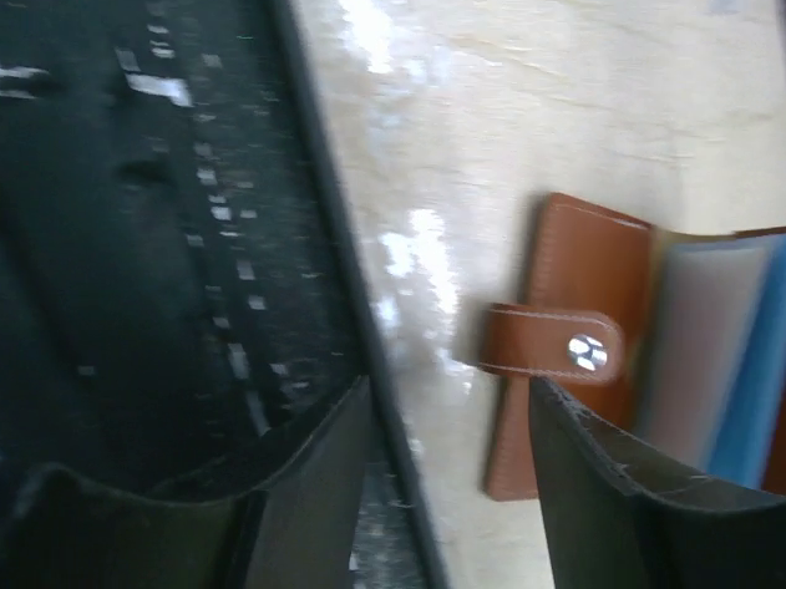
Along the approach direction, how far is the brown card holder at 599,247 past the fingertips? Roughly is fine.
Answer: 6 cm.
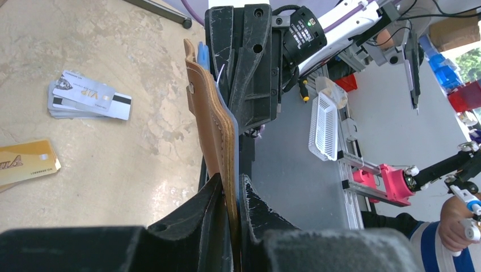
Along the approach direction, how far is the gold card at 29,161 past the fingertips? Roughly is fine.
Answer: 13 cm.
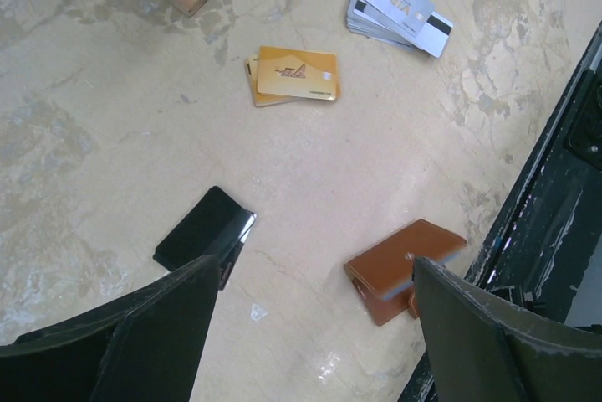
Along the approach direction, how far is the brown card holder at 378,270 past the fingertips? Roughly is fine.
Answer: 11 cm.
